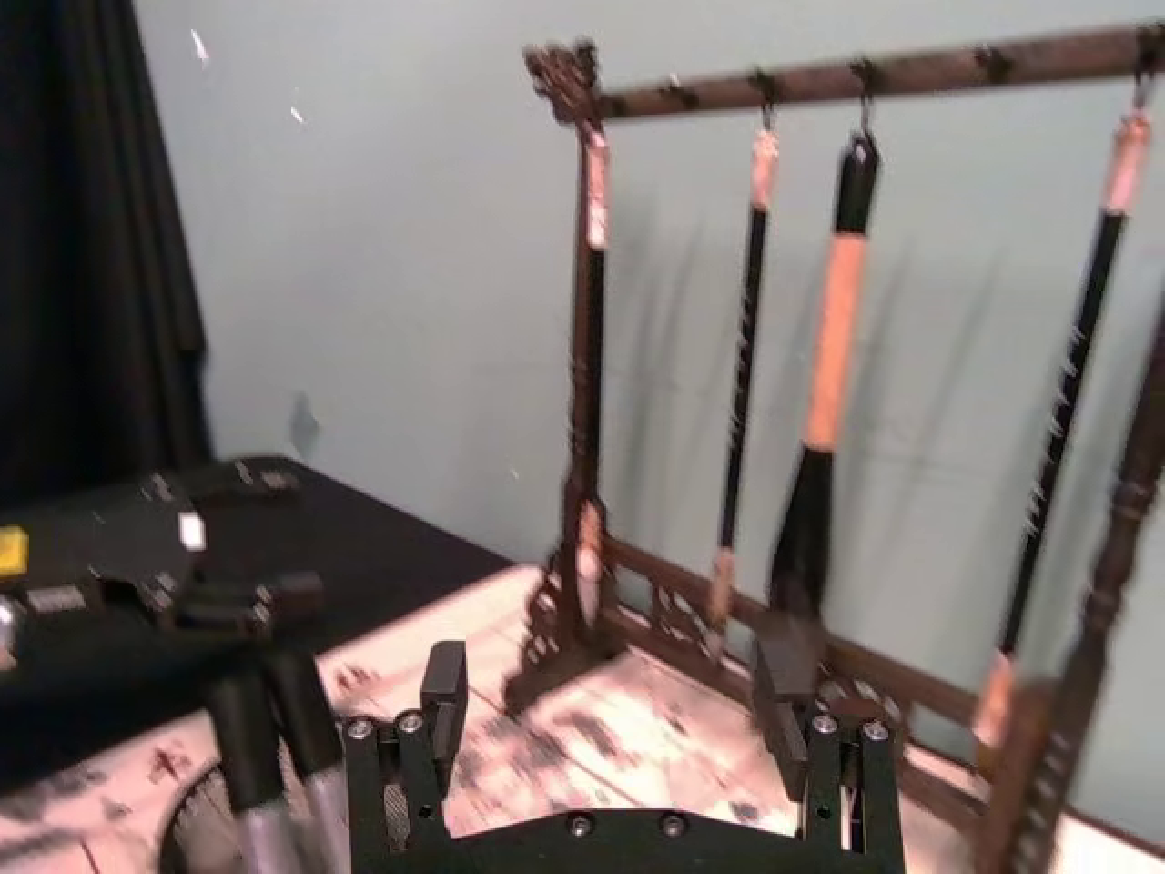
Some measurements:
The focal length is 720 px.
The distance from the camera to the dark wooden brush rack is 26.4 cm.
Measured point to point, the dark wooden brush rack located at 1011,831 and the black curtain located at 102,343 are 100.8 cm apart.
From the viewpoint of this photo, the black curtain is 88.3 cm away.
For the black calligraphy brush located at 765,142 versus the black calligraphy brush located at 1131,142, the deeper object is the black calligraphy brush located at 765,142.
